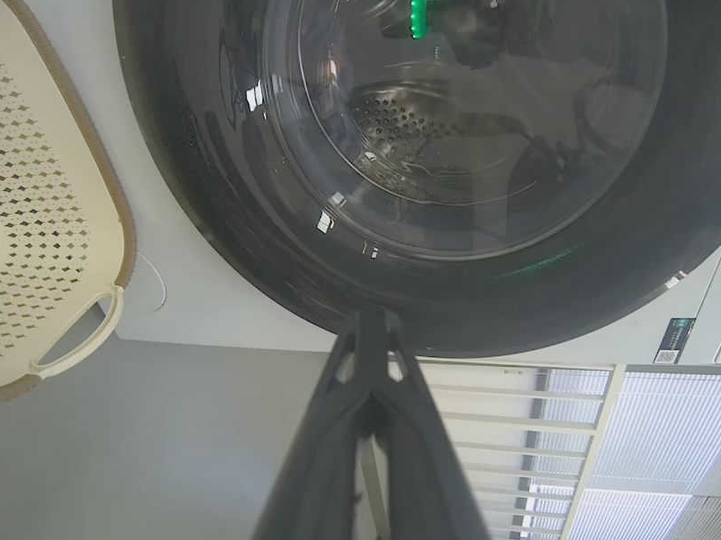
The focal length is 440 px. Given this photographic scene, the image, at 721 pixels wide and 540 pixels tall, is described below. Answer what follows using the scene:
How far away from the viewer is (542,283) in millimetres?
354

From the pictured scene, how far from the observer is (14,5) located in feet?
1.002

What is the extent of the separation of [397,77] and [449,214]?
0.390 ft

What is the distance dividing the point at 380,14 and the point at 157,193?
259mm

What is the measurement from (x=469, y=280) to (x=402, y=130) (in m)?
0.136

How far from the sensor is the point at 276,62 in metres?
0.324

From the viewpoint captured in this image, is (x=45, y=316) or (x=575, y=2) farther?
(x=45, y=316)

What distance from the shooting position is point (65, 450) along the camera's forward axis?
0.499 m

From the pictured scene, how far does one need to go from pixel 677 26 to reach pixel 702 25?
0.044 ft

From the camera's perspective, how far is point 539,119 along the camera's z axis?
308 mm

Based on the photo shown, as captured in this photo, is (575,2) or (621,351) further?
(621,351)

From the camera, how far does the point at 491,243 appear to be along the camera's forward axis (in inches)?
14.18

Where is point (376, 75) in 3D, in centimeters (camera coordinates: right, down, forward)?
(1.3, -14.8, 32.4)

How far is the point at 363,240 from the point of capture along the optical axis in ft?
1.240

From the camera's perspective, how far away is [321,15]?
0.305 meters

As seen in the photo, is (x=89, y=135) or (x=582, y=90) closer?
(x=582, y=90)

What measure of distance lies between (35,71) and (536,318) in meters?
0.454

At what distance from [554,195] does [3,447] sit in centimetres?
55.1

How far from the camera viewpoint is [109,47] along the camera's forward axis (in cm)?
33.7

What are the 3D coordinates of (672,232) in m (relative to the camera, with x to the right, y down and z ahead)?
(0.226, -0.026, 0.300)

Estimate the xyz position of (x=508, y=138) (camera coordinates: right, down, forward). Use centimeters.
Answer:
(11.4, -10.0, 32.2)
